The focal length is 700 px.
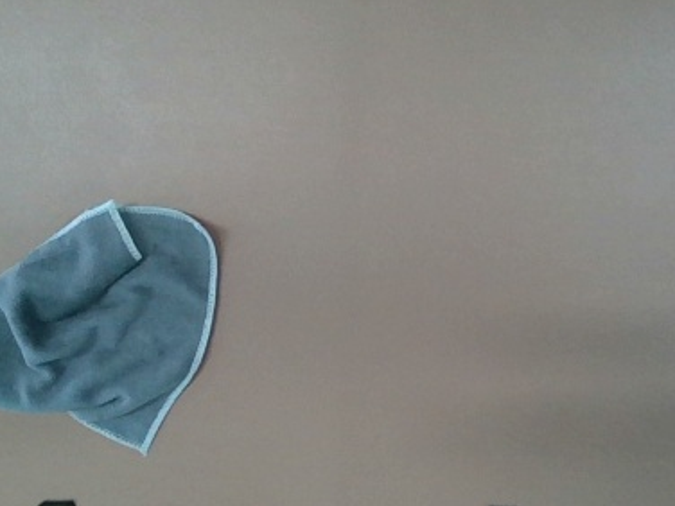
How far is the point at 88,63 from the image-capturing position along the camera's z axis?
573 millimetres

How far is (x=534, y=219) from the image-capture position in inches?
22.40

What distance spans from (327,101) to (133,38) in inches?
6.57

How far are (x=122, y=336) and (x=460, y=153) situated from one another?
32.0 centimetres

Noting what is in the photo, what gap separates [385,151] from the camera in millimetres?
569

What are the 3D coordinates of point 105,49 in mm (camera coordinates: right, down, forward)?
(-191, -167, 571)

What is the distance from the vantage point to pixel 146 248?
581 mm

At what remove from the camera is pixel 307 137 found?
57.1cm

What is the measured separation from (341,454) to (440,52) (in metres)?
0.35

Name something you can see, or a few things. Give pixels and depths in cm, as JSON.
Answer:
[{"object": "bench", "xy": [564, 104], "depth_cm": 55.9}, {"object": "towel", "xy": [88, 325], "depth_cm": 58.2}]

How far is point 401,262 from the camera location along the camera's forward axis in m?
0.58

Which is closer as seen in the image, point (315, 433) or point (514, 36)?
point (514, 36)

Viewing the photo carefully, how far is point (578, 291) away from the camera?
57.3 centimetres

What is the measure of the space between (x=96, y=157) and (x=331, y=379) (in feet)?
0.89

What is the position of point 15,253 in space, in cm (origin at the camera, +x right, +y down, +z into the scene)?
(-27.7, 0.1, 59.3)

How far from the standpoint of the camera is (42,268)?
57.4 centimetres
